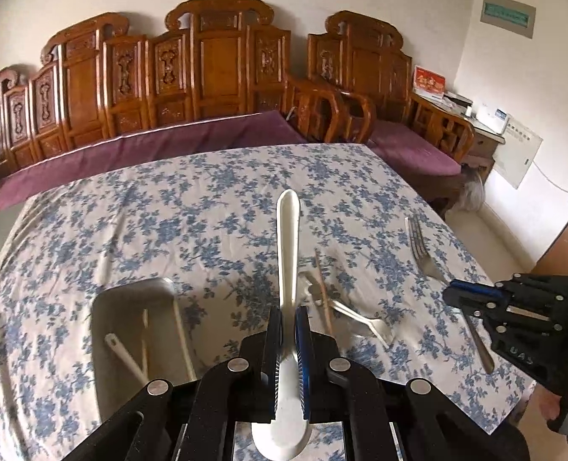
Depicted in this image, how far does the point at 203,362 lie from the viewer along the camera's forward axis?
27.8cm

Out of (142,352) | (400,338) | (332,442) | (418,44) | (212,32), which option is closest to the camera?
(332,442)

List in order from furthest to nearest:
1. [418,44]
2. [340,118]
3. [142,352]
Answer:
[418,44] > [340,118] > [142,352]

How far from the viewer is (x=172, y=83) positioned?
1.009 metres

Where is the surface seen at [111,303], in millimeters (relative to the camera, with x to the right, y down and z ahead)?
(-232, 93, 281)

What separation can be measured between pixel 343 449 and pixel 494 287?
235mm

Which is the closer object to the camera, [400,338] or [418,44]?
[400,338]

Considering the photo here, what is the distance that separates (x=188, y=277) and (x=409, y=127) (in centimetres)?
158.7

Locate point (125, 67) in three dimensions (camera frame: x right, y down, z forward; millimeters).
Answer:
(-750, -794, 881)

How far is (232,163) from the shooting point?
61.7 centimetres

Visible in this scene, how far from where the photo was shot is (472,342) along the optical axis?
313 mm

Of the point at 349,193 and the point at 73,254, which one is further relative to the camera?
the point at 349,193

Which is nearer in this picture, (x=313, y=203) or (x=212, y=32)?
(x=313, y=203)

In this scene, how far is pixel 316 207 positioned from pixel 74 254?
1.607 ft

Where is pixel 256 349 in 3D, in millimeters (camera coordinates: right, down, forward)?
(-10, 45, 90)

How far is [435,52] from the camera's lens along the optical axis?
126.7 centimetres

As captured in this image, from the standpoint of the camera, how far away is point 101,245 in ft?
1.295

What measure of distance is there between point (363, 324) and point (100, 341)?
354 millimetres

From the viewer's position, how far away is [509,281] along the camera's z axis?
15.7 centimetres

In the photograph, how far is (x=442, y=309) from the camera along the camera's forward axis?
14.13 inches

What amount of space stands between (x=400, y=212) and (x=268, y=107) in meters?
0.968

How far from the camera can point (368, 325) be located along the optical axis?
0.318 m

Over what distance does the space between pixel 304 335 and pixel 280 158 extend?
1.987ft
